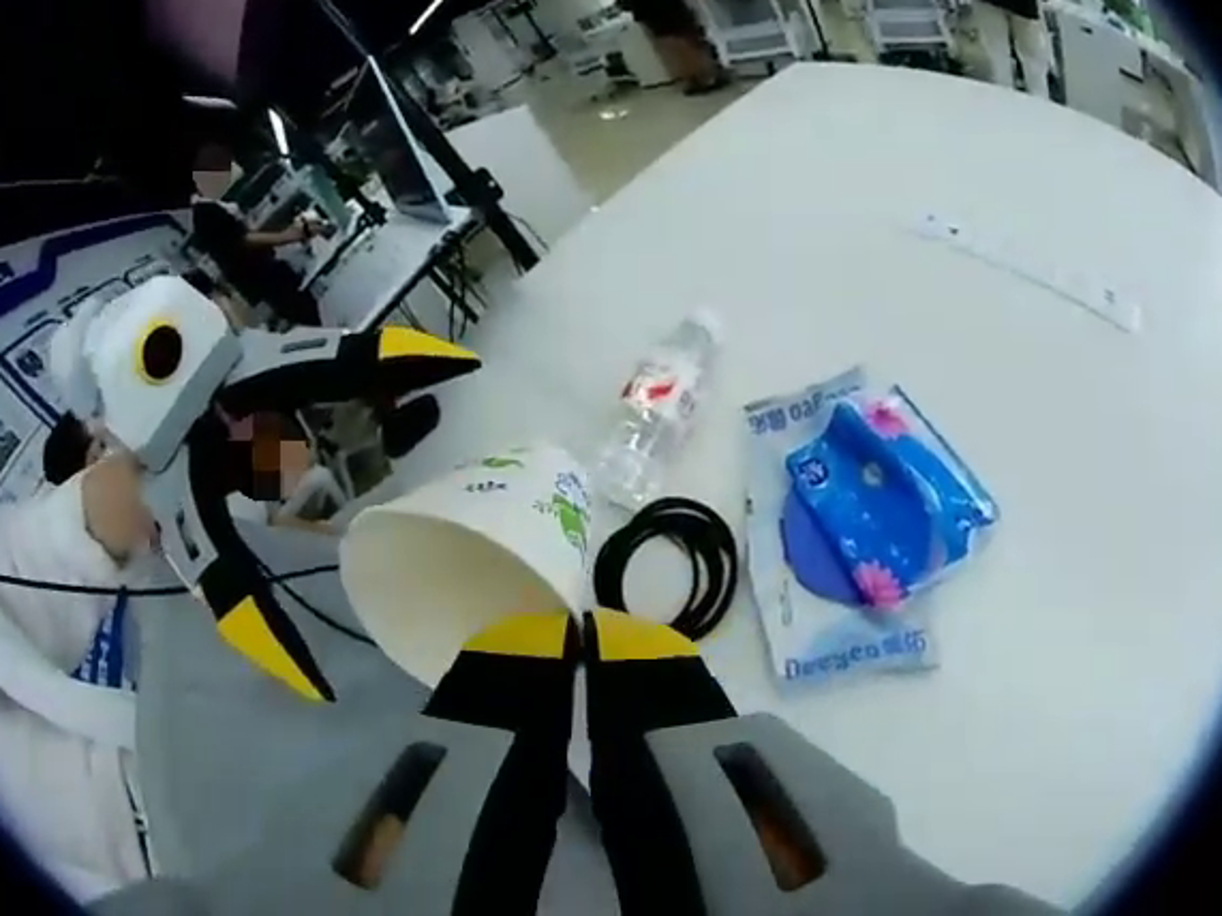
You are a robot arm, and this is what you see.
Nudge the white paper cup @ <433, 596> a little rightward in the picture: are the bottle @ <662, 397> and the white paper cup @ <433, 596> then further apart or closer together?
closer together
Does a tool sliding straight from the bottle @ <662, 397> to the white paper cup @ <433, 596> move toward the image's left edge?
yes
If this picture were rotated 90 degrees clockwise, which of the white paper cup @ <433, 596> or the bottle @ <662, 397> would be further left?
the white paper cup
